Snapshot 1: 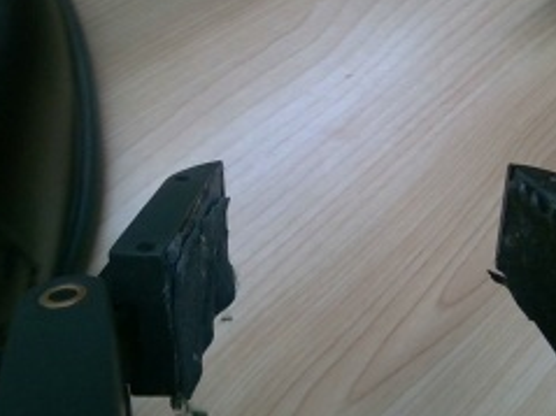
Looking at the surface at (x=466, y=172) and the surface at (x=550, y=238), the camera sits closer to the surface at (x=550, y=238).
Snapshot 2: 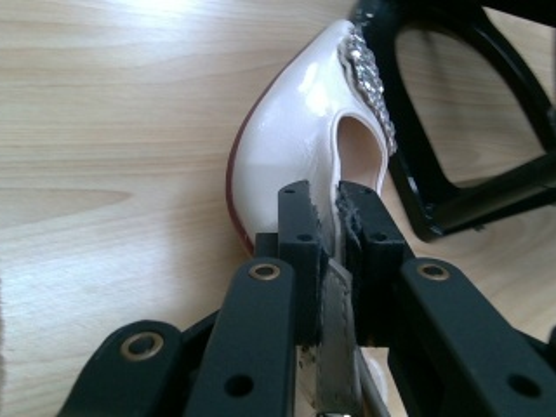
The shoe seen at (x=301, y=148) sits 119 millimetres from the camera.
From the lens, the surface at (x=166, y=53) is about 198 millimetres away.
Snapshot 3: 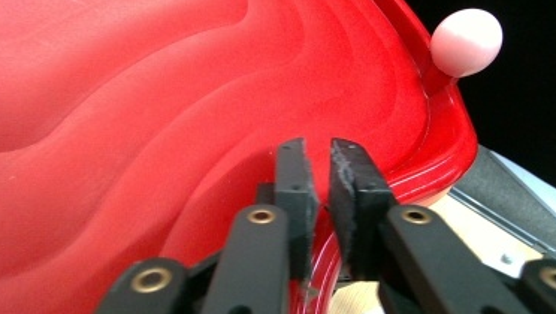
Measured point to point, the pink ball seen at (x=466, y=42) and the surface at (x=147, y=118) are 152 millimetres apart.
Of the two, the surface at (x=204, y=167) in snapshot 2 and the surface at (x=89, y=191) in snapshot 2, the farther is the surface at (x=204, y=167) in snapshot 2.
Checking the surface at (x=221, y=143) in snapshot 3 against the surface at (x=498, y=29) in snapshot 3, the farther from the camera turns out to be the surface at (x=498, y=29) in snapshot 3.
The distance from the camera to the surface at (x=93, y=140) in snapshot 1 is 196 millimetres.
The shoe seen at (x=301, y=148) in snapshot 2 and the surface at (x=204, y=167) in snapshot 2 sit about 78 millimetres from each other.
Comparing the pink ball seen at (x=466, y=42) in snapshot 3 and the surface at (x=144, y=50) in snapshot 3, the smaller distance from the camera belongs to the surface at (x=144, y=50) in snapshot 3.
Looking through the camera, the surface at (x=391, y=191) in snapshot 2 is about 240 millimetres away.
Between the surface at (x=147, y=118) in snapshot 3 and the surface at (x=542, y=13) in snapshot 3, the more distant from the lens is the surface at (x=542, y=13) in snapshot 3.
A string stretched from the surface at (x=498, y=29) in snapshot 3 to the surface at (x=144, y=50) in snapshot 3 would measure 162 millimetres.
